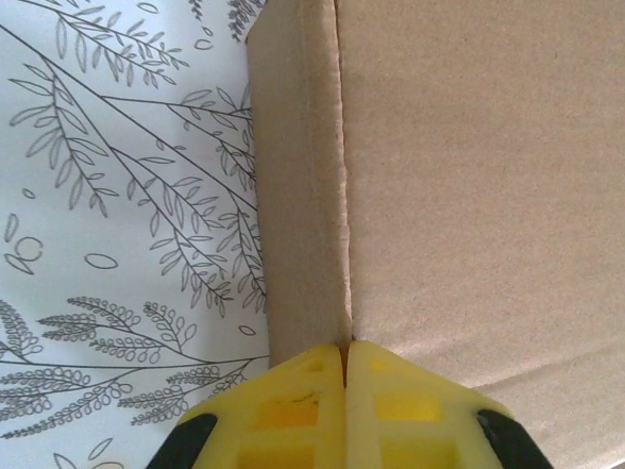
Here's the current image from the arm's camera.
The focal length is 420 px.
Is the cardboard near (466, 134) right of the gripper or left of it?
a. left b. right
b. right
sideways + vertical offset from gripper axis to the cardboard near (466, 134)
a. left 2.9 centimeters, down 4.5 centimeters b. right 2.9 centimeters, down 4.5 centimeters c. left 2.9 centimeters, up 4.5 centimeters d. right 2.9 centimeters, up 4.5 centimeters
d. right 2.9 centimeters, up 4.5 centimeters
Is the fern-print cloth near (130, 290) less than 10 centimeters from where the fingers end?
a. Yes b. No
a. Yes
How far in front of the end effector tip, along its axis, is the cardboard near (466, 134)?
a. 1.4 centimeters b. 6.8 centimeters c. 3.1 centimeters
c. 3.1 centimeters
